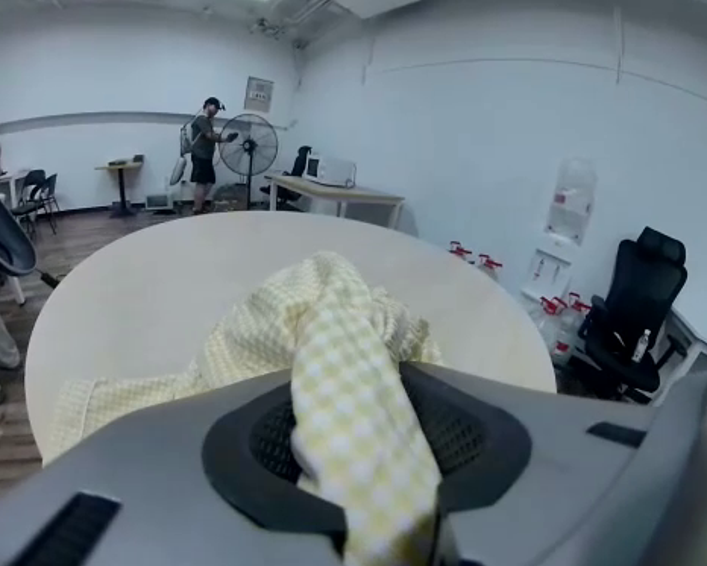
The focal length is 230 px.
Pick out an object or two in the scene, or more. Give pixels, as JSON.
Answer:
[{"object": "cloth", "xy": [333, 308]}]

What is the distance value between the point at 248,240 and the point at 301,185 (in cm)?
157.8

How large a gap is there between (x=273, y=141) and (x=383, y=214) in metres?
2.148

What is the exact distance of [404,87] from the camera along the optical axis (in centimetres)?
221.2

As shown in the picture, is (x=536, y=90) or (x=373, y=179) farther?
(x=373, y=179)

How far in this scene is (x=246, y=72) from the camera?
10.654ft

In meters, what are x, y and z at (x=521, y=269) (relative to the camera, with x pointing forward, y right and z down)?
(1.761, 1.476, -0.087)

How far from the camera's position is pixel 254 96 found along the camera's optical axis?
3647 mm

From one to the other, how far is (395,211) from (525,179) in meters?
1.418

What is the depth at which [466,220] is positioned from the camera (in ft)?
6.869

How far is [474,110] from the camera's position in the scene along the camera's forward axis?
1.720m

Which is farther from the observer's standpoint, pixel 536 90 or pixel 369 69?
pixel 369 69

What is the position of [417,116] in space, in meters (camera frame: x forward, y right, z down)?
(2.194, 0.746, -1.919)

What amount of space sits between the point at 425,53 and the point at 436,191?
175.0 centimetres

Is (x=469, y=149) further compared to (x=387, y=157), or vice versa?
(x=387, y=157)

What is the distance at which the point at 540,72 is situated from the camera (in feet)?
3.752

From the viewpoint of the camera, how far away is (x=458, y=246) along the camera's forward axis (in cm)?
211.7

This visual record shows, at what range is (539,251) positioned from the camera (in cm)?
139.1
